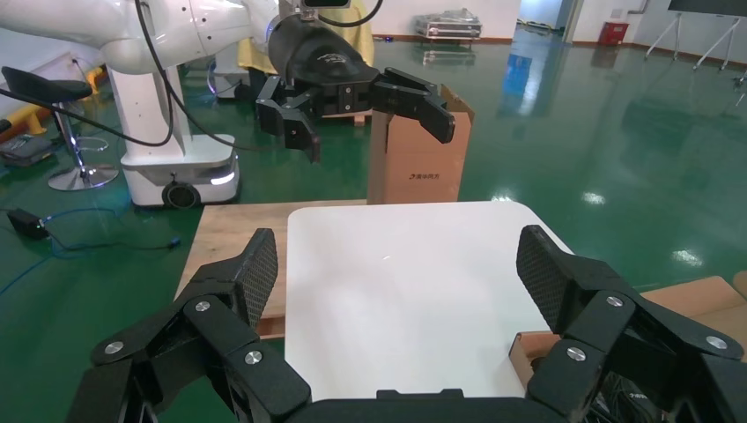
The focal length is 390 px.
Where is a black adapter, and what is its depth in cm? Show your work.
Pixel: (26, 224)
Edges: (7, 215), (48, 234)
Span in pixels = √((48 − 7)² + (234 − 215)²) = 45 px
Real span ≈ 23.1 cm
Distance = focal length × real span ÷ span in pixels = 390 × 23.1 ÷ 45 = 200.2 cm
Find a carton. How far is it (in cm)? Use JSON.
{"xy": [416, 165], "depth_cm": 125.8}
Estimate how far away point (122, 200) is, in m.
2.17
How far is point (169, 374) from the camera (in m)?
0.09
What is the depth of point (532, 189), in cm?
242.8
